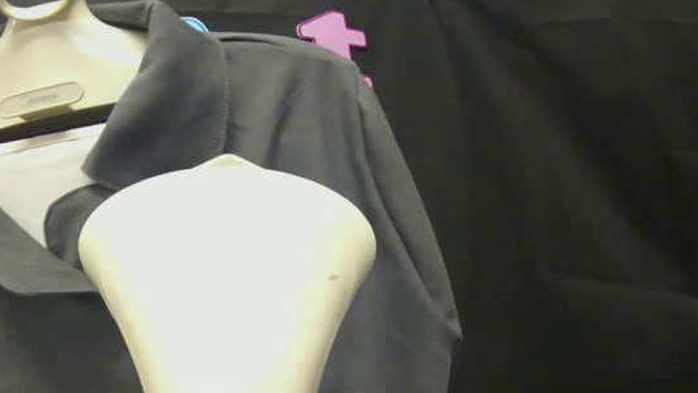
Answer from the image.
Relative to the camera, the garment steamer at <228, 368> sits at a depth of 95 mm.
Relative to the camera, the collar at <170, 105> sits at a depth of 195 mm.
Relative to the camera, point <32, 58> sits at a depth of 183 mm.
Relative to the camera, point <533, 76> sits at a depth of 1029 mm.
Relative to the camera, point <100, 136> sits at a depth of 178 mm.
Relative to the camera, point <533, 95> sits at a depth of 1035 mm.
